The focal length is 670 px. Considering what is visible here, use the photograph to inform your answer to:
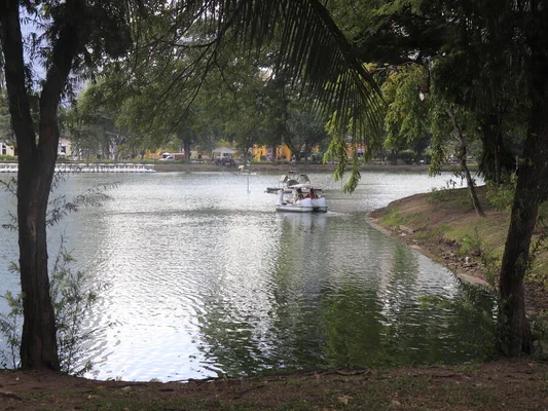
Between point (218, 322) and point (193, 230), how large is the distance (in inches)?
481

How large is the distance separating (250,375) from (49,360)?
7.44ft

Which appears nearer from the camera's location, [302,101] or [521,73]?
[302,101]

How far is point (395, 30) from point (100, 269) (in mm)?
8565

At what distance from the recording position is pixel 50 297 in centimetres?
696

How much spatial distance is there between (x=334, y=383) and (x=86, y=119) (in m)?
3.89

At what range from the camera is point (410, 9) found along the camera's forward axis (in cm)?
1402

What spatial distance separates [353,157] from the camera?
19400 millimetres

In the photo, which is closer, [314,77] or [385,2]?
[314,77]

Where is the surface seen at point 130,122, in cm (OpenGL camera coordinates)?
(-165, 95, -765)

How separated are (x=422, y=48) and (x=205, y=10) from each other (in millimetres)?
12384

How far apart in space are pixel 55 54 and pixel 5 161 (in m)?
69.9

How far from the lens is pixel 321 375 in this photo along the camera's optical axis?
6.31m

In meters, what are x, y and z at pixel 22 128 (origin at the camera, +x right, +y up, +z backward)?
(-2.42, 0.74, -6.42)

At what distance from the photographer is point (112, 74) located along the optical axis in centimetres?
757

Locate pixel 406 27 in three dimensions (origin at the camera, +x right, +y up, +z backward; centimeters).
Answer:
(293, 395, -1481)

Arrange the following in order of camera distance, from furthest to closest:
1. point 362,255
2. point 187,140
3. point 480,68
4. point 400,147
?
point 187,140 → point 400,147 → point 362,255 → point 480,68

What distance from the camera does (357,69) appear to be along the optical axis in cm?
387

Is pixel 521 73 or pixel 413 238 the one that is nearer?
pixel 521 73

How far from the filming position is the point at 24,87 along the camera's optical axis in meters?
6.39

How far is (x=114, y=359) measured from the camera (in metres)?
8.59

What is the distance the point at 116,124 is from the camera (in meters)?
8.87

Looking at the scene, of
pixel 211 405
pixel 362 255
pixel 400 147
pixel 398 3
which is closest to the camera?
pixel 211 405
